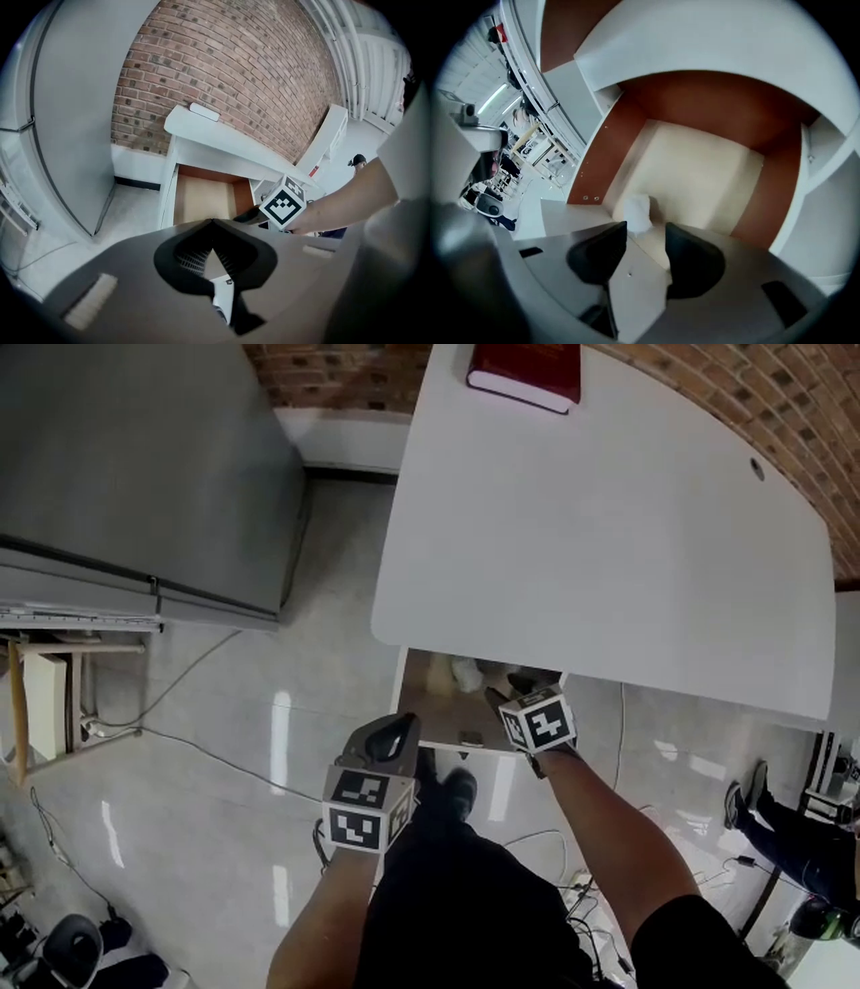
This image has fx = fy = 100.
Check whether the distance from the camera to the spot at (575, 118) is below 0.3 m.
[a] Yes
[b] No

b

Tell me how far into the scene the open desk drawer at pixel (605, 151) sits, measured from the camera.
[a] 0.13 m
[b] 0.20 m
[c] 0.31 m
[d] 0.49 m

b

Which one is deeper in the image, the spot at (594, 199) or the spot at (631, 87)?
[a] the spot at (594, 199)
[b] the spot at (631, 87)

a

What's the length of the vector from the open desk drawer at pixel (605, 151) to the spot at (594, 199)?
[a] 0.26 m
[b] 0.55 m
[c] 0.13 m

c

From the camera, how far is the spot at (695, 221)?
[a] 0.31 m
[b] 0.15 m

b

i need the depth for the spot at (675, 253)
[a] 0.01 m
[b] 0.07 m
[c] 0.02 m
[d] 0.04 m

b

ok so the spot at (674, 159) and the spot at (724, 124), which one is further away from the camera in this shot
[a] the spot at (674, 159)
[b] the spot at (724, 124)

a

